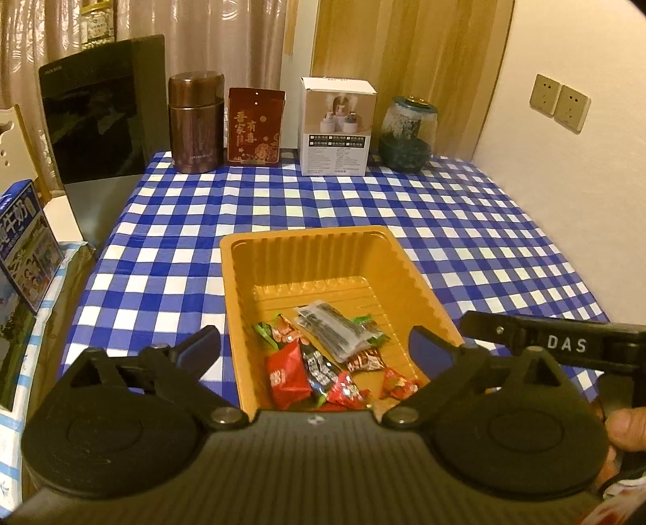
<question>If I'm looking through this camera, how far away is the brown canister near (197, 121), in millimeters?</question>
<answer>491 millimeters</answer>
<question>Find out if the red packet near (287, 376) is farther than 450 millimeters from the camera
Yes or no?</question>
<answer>No</answer>
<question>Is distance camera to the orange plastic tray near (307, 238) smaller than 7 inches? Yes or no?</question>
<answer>No</answer>
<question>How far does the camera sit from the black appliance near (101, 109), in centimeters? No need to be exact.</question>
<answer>55 centimeters</answer>
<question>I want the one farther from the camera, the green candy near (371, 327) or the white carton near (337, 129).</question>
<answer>The white carton</answer>
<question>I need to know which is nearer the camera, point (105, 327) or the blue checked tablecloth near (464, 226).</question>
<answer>Point (105, 327)</answer>
